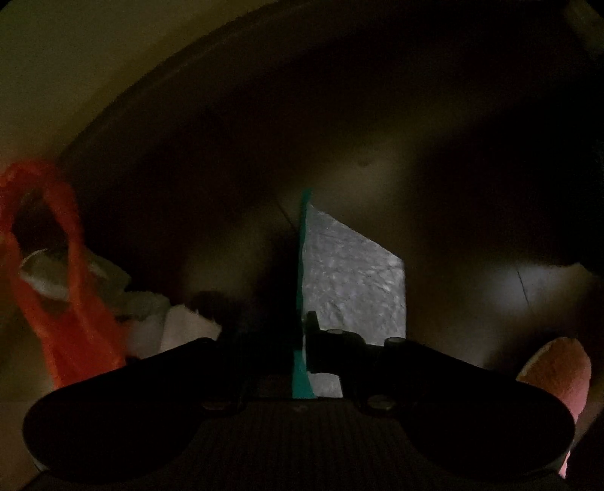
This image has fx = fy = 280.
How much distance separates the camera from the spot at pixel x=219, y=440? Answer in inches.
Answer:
1.8 inches
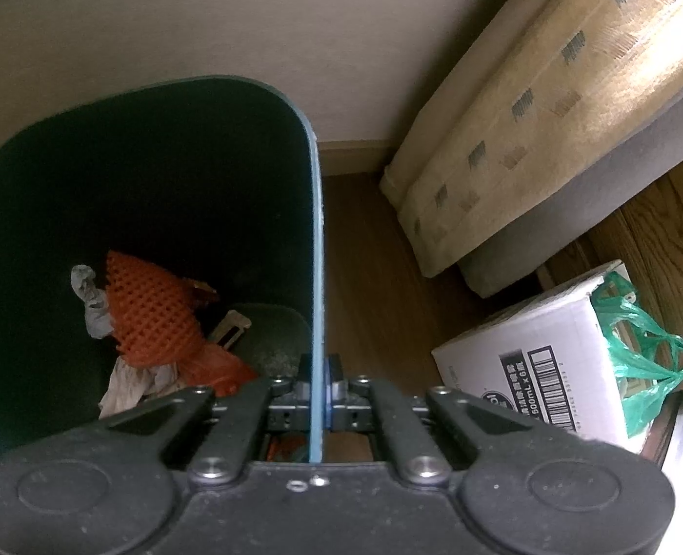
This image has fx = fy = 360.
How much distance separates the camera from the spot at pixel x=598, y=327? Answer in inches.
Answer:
10.8 inches
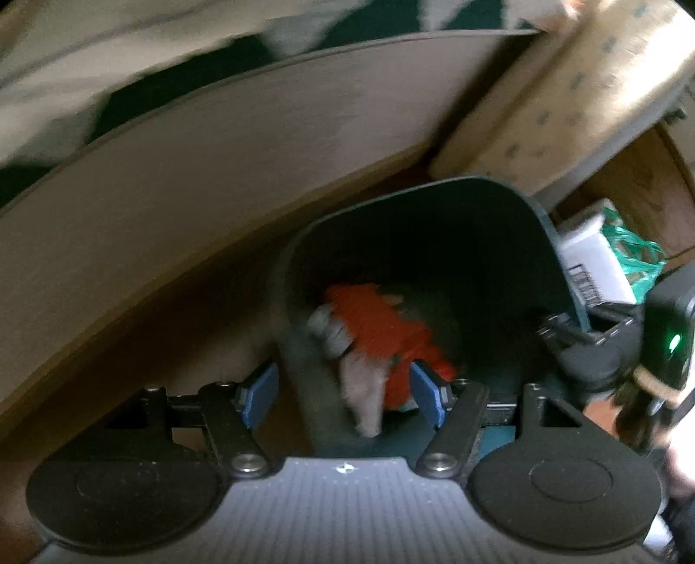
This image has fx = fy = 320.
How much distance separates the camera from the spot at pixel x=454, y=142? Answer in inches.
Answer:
19.7 inches
